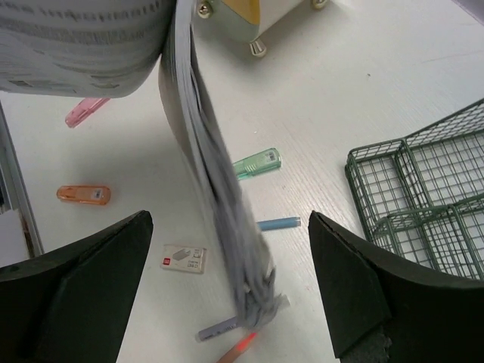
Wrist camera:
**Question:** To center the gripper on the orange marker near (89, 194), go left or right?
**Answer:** left

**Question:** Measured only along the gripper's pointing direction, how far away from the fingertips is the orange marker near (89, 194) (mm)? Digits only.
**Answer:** 176

